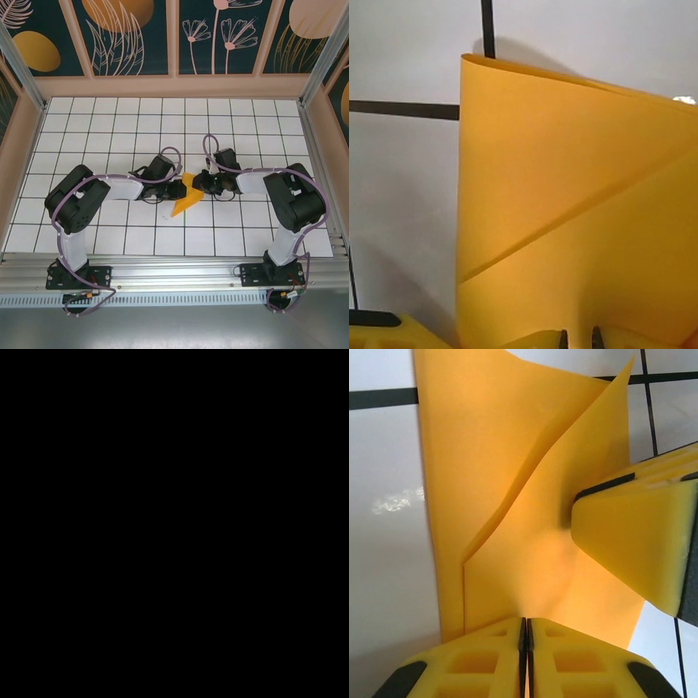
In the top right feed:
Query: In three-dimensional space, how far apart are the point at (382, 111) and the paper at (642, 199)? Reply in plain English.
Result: Around 10.0 cm.
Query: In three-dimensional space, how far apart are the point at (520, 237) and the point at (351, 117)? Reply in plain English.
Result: Around 9.4 cm.
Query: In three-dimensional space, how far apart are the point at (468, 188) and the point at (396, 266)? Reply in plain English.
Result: Around 6.3 cm.
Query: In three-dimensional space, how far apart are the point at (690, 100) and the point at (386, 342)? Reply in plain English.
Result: Around 10.4 cm.
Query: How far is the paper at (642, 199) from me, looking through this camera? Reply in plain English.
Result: The depth is 7.7 cm.
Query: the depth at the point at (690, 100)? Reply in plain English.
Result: Roughly 7.1 cm.
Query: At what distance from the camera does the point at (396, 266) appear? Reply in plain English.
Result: It's 16.3 cm away.
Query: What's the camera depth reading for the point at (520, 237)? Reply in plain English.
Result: I'd estimate 10.4 cm.
